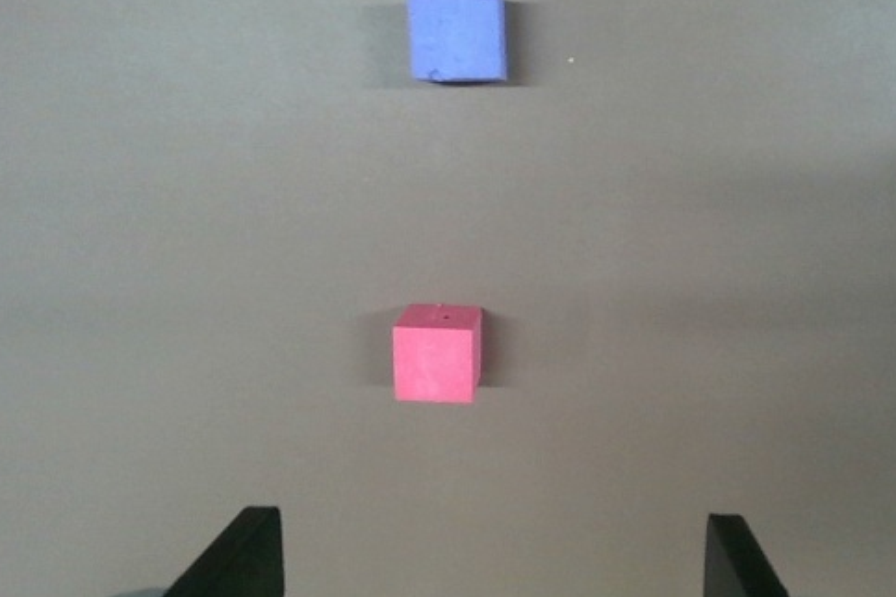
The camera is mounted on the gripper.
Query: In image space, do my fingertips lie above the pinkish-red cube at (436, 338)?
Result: No
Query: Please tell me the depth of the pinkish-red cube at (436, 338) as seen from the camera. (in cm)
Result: About 53.8 cm
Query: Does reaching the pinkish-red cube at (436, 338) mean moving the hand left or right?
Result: Left
